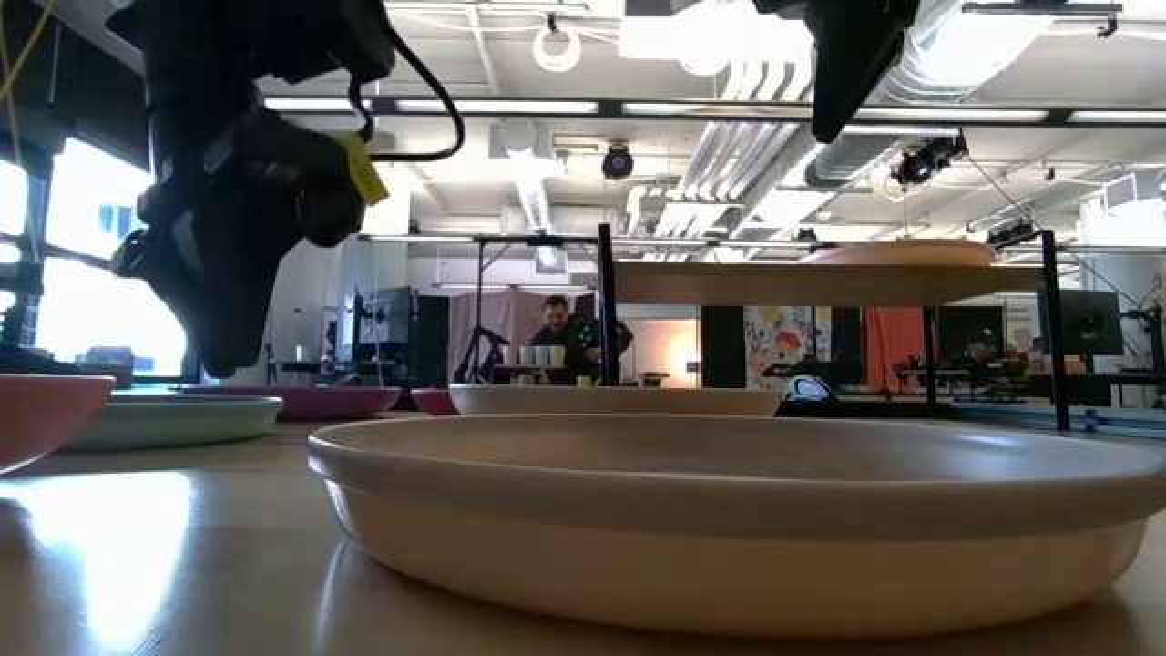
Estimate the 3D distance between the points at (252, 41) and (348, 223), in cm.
10.8
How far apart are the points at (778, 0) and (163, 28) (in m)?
0.399
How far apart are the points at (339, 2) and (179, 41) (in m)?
0.092
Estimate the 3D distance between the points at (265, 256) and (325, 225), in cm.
7.2
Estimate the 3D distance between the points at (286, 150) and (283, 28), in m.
0.088
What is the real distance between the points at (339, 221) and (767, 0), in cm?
34.6
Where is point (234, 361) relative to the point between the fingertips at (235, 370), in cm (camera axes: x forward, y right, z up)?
-1.5, 0.8, 0.6
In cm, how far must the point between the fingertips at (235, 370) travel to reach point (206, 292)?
4.7
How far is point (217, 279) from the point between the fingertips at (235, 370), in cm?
5.2
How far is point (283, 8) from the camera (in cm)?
30.0
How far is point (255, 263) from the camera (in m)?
0.309
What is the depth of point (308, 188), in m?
0.343
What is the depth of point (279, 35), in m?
0.307
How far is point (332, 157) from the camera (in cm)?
28.0
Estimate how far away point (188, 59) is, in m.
0.309
